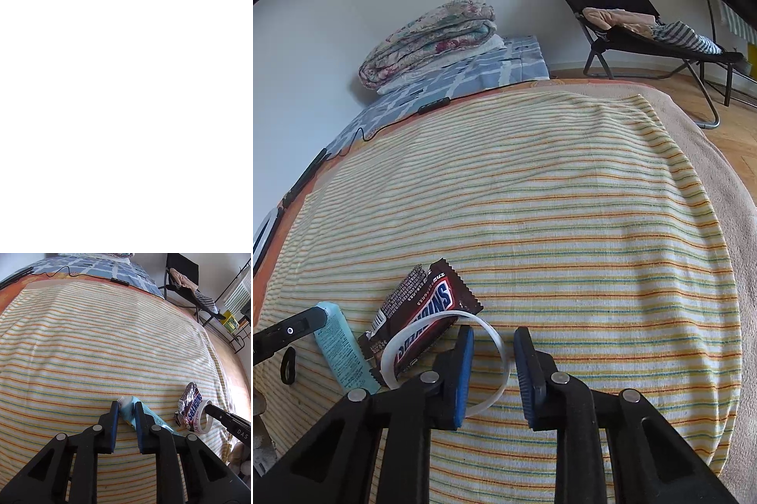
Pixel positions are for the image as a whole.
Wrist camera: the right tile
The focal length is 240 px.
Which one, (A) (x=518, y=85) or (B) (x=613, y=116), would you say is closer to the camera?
(B) (x=613, y=116)

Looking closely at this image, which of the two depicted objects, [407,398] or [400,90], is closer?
[407,398]

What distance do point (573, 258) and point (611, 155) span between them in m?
0.105

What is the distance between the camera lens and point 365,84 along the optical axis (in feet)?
2.867

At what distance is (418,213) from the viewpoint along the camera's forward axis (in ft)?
0.658

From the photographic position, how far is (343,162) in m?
0.364

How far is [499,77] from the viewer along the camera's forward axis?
47.2 cm

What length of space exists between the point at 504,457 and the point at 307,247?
335 mm

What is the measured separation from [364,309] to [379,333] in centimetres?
4.1

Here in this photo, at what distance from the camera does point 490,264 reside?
0.502 ft

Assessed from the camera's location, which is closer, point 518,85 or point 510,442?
point 510,442

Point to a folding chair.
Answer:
(635, 43)

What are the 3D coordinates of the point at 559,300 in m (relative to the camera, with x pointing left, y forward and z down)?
(-0.031, 0.130, 0.027)

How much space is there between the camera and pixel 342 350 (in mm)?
139

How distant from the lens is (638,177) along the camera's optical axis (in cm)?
16.1

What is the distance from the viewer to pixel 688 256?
121 millimetres

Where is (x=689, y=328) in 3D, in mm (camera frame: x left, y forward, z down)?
(-102, 97, 39)

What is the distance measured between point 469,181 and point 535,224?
8.0cm

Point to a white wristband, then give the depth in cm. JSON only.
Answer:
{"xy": [487, 349], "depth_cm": 12.5}

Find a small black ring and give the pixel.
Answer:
(288, 364)
